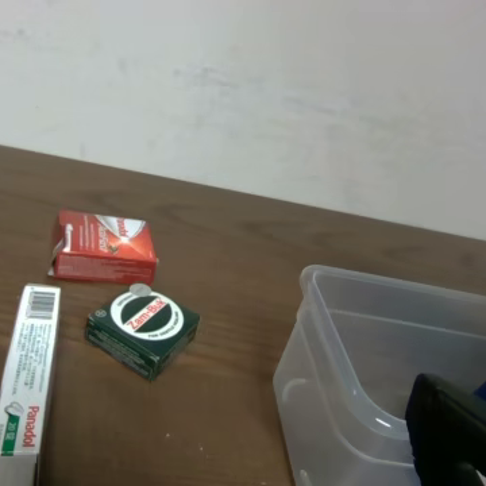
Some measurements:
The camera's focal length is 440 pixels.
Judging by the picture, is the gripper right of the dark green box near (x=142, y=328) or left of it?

right

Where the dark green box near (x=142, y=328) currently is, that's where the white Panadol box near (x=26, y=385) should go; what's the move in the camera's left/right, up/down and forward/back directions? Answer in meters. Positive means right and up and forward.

[0.050, 0.012, 0.094]

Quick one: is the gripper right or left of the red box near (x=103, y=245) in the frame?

right

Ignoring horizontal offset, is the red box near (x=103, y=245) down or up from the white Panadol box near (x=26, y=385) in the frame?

up

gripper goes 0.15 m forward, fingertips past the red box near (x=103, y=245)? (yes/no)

no

